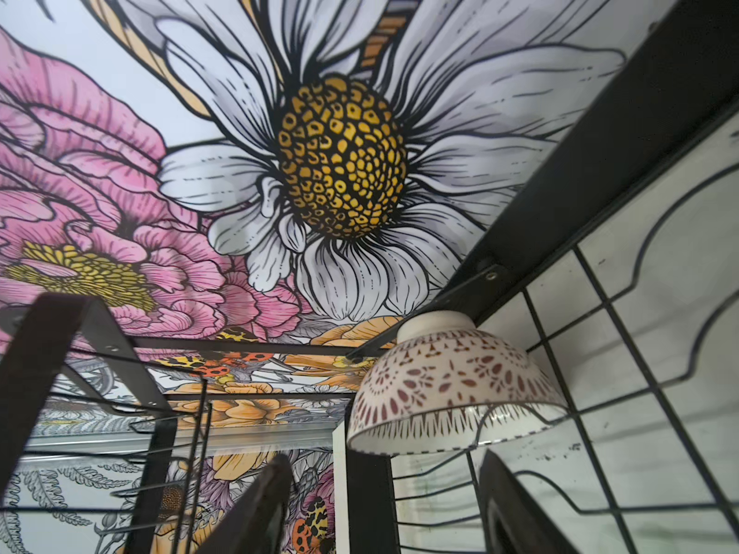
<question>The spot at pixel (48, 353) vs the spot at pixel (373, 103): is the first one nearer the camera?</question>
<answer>Yes</answer>
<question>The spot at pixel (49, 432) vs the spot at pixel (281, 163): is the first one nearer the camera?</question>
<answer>No</answer>
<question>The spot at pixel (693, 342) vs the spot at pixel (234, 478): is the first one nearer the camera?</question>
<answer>Yes</answer>
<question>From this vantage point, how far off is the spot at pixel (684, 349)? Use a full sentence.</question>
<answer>The distance between the camera and the spot at pixel (684, 349) comes out to 10.4 cm.</answer>
